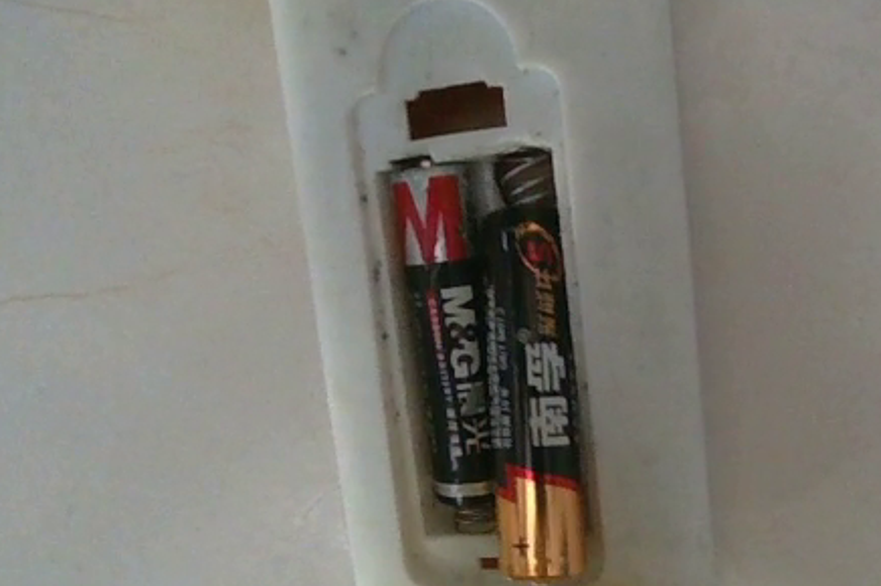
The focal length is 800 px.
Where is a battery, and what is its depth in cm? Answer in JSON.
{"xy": [435, 227], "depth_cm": 9.4}
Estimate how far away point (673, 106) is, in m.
0.093
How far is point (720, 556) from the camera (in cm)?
11.2
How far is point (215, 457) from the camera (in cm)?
12.9
